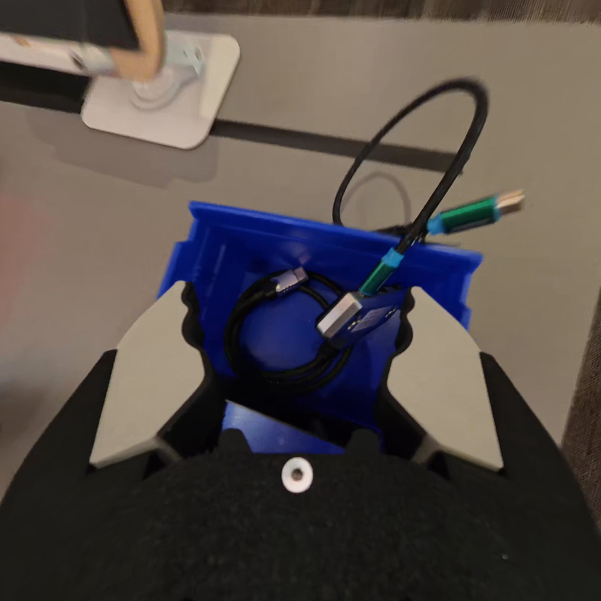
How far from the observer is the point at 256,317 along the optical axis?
28.2cm

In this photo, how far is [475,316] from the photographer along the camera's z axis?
23.9cm

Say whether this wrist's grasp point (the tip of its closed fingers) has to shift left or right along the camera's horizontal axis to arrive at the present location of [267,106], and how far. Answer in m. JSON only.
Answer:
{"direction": "left", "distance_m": 0.042}

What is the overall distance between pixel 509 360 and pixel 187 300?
0.889ft

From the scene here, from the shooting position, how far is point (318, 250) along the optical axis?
0.697 feet

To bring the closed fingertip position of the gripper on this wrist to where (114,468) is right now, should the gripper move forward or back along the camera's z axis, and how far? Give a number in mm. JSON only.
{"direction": "back", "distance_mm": 90}

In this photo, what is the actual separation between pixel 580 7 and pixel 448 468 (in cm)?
170.1

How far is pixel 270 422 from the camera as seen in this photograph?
190 millimetres

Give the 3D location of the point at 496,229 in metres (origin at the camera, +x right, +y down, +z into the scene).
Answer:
(0.191, -0.069, 0.246)

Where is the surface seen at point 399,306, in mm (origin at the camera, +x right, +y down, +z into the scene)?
(81, 5, 205)

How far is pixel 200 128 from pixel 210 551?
1.357ft

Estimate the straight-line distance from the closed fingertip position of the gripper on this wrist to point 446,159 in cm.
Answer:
24.0

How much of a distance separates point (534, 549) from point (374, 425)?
0.698ft

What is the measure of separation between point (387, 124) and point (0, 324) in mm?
581

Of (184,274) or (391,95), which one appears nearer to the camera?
(184,274)

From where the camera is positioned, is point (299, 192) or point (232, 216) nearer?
point (232, 216)

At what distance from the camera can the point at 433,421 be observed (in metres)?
0.063

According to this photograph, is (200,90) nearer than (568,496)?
No

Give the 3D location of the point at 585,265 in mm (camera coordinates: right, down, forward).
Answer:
(255, -31, 226)

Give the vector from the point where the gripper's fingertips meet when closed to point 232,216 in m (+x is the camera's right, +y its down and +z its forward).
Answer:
(-0.052, -0.055, 0.053)

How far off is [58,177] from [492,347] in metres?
0.606

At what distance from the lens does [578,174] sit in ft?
0.778

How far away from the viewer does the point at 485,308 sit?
0.781 ft

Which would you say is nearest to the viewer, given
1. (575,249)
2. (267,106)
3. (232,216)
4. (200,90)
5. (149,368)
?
(149,368)

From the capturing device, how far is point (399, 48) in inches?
11.54

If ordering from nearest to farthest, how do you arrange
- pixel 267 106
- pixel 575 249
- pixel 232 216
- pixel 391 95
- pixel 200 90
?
1. pixel 232 216
2. pixel 575 249
3. pixel 391 95
4. pixel 267 106
5. pixel 200 90

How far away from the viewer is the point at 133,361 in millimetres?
76
